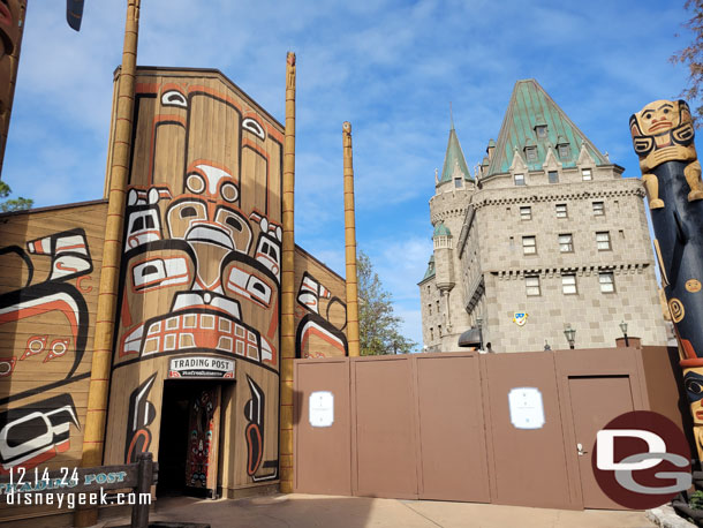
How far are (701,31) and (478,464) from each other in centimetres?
1069

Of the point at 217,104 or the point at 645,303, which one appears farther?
the point at 645,303

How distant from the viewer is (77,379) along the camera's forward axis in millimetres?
10633

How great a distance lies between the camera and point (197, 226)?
41.9ft

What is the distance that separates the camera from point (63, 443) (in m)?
10.2

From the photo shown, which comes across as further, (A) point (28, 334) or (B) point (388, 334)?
(B) point (388, 334)

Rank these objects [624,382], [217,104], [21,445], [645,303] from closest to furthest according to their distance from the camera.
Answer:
[21,445]
[624,382]
[217,104]
[645,303]

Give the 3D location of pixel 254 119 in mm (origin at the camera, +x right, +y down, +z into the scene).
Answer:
(-3039, -4513, 15172)

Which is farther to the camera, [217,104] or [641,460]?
[217,104]

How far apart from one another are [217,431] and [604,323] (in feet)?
81.8

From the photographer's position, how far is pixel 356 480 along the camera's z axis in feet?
41.8

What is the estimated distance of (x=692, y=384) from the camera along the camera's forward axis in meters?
10.1

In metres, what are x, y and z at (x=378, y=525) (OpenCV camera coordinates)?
(0.55, 5.27, 9.82)

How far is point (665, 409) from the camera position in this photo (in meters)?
11.0

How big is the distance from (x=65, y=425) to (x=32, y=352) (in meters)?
1.69

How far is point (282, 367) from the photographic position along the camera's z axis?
46.9 feet

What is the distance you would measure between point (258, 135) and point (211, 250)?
4.45 m

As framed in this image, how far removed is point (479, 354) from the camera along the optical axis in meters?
12.4

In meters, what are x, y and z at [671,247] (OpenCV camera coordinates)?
(7.27, -0.38, 11.05)

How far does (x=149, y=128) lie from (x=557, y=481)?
524 inches

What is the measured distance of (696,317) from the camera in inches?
406

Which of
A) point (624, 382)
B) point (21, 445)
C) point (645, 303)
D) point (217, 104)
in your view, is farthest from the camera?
point (645, 303)

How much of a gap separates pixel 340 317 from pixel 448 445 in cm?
616
